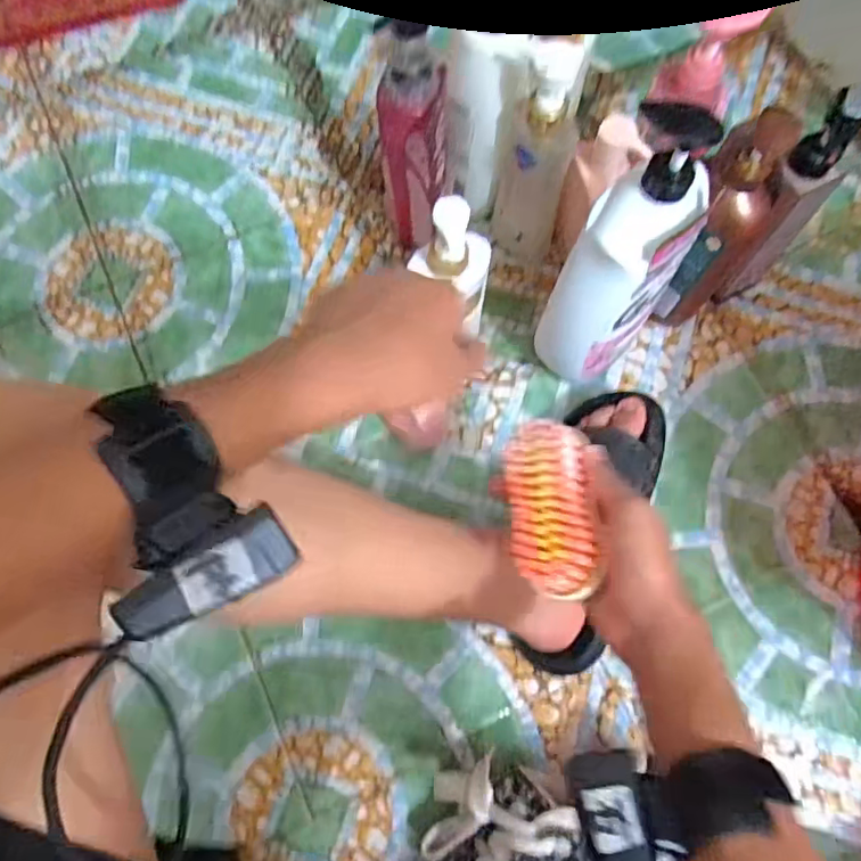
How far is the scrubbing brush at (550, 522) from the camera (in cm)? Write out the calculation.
Edges: (542, 419), (558, 600)
Physical size across the view ≈ 12.0 cm
Size in pixels = √((558 - 542)² + (600 - 419)²) = 182 px
Focal length ≈ 670 px
Depth = focal length × physical size / size in pixels = 670 × 12.0 / 182 = 44.2 cm
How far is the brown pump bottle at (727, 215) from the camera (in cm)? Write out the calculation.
Edges: (772, 105), (691, 317)
Physical size across the view ≈ 21.4 cm
Size in pixels = √((772 - 691)² + (317 - 105)²) = 227 px
Depth = focal length × physical size / size in pixels = 670 × 21.4 / 227 = 63.2 cm
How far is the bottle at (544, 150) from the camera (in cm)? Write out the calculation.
Edges: (573, 37), (512, 260)
Physical size across the view ≈ 22.6 cm
Size in pixels = √((573 - 512)² + (260 - 37)²) = 231 px
Depth = focal length × physical size / size in pixels = 670 × 22.6 / 231 = 65.5 cm
